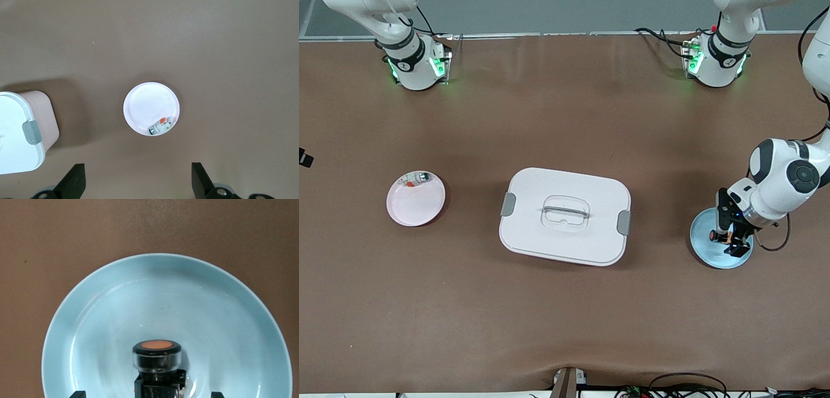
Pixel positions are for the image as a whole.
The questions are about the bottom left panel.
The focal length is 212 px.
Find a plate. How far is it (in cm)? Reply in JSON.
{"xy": [95, 310], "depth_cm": 17.0}
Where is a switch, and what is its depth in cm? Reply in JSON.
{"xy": [156, 391], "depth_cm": 14.4}
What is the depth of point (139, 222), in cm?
16.6
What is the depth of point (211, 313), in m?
0.158
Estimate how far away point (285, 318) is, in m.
0.156
